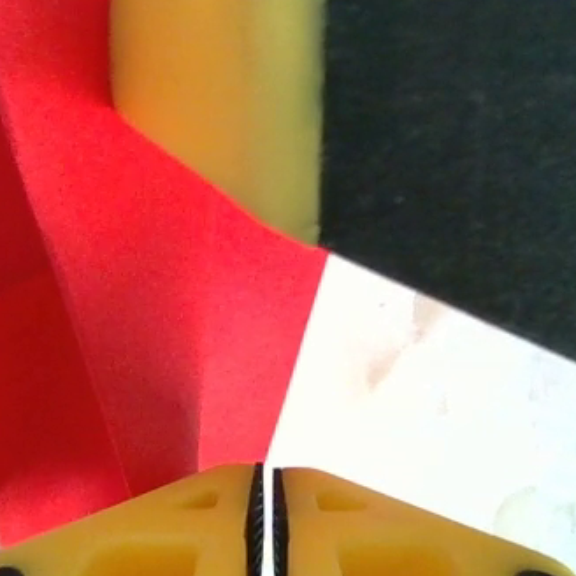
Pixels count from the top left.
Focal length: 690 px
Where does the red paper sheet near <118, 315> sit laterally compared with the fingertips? 2.5 centimetres to the left
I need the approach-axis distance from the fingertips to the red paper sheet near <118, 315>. 2.9 centimetres
